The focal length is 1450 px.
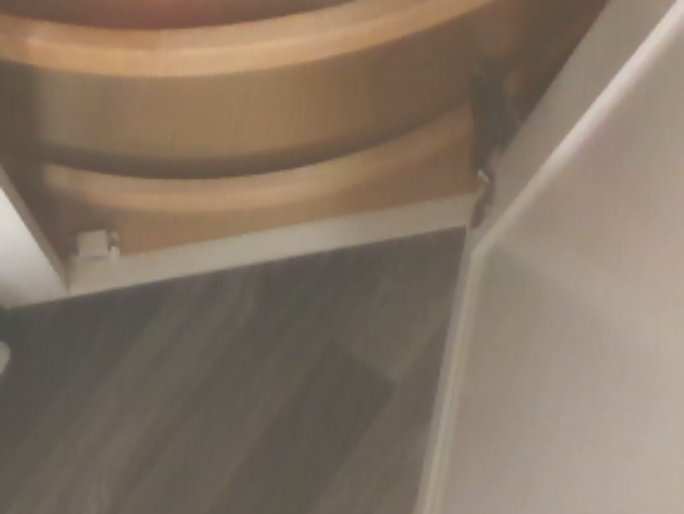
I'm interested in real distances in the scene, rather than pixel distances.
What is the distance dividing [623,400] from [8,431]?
2.303 ft

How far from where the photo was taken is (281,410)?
1163mm

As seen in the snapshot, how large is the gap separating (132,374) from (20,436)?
0.338 feet

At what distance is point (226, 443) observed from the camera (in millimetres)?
1155

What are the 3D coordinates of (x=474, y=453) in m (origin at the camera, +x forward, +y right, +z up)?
(0.834, 0.074, -0.111)

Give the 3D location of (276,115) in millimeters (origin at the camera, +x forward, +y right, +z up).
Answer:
(1060, -48, 103)

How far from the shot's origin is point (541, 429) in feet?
2.232

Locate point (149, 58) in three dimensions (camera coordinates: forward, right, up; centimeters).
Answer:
(73.8, -9.8, 10.2)

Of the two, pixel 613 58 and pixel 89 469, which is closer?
pixel 613 58

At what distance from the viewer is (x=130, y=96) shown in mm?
1049

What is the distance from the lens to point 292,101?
1060 mm

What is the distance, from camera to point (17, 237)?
879 mm

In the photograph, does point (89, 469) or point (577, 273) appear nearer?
point (577, 273)

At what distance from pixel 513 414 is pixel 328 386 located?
430 mm

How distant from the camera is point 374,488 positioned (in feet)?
3.800

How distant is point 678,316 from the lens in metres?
0.501

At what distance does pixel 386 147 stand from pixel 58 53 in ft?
1.209

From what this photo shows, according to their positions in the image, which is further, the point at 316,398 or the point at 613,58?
the point at 316,398

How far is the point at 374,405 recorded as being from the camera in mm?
1169

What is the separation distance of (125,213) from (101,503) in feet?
0.779

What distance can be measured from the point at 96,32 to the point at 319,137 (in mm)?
353
